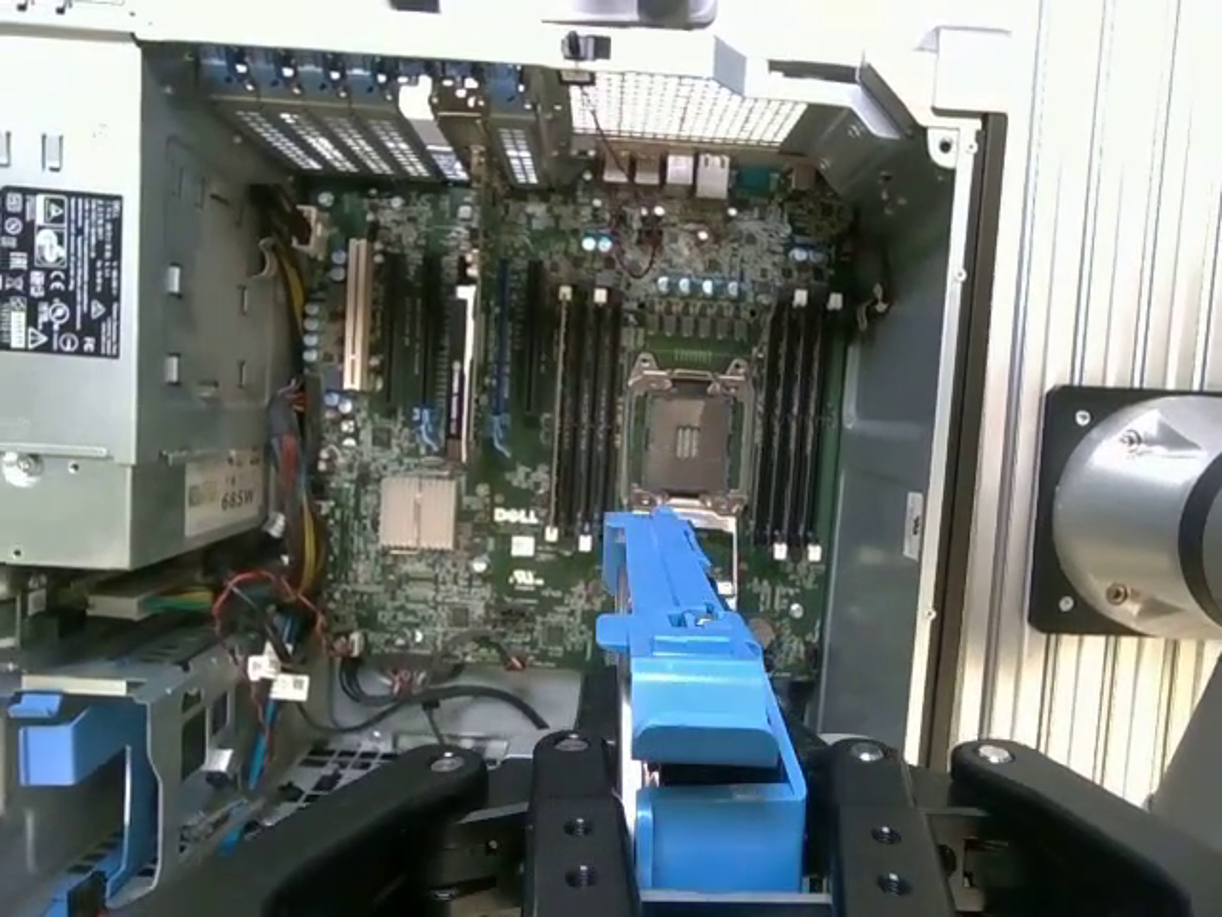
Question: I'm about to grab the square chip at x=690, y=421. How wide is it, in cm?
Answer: The width across the square chip at x=690, y=421 works out to 4.9 cm.

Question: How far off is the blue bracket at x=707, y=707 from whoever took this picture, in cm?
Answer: Looking through the camera, the blue bracket at x=707, y=707 is about 11.1 cm away.

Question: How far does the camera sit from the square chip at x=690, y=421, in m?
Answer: The square chip at x=690, y=421 lies at roughly 0.454 m from the camera.

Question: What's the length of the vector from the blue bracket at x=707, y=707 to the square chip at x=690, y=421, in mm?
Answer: The direct distance between the blue bracket at x=707, y=707 and the square chip at x=690, y=421 works out to 350 mm.

